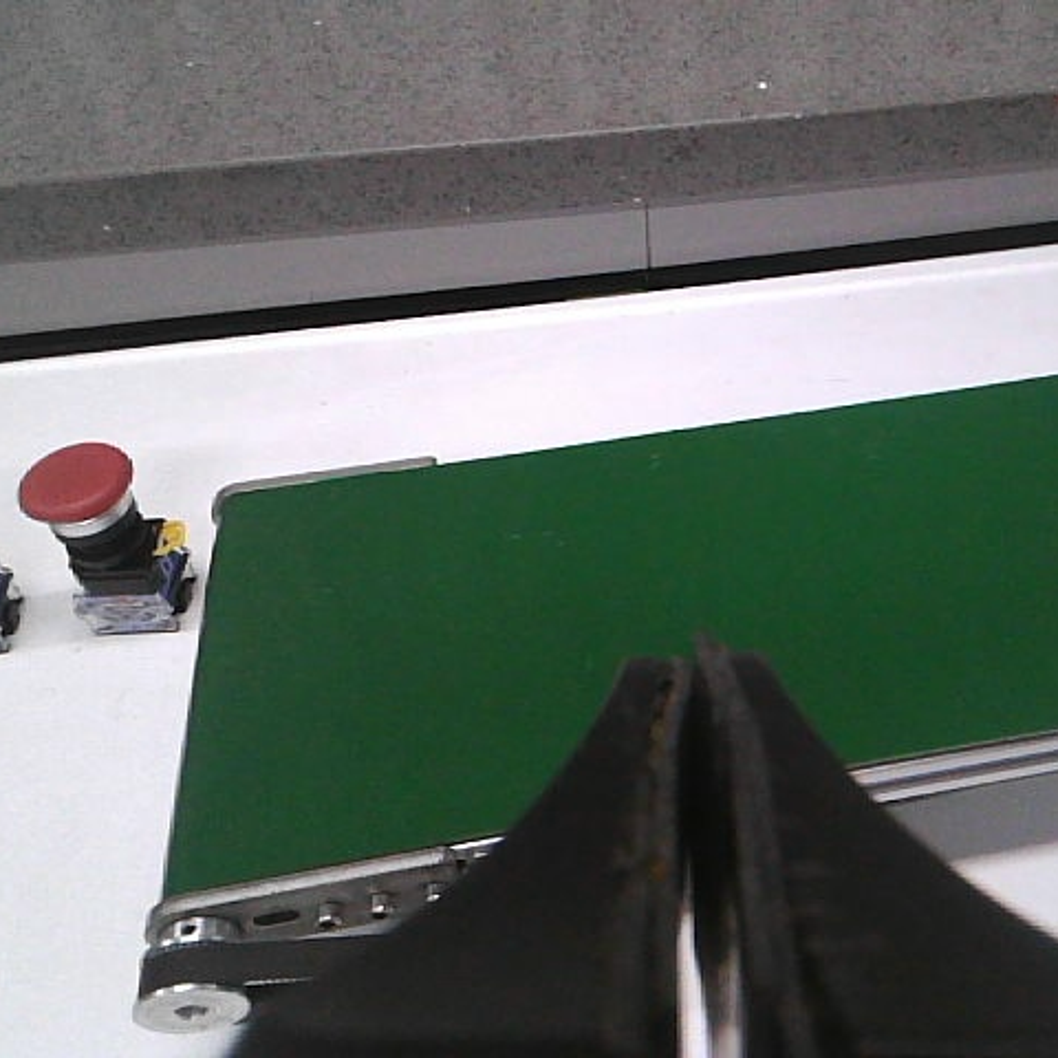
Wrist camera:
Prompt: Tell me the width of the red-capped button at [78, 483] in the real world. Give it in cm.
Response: 3.7

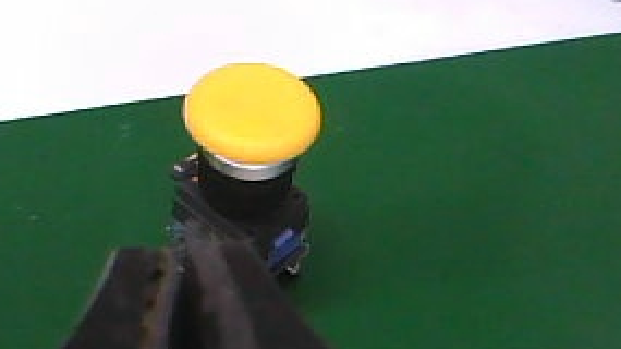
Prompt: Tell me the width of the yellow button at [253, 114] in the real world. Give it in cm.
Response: 3.7

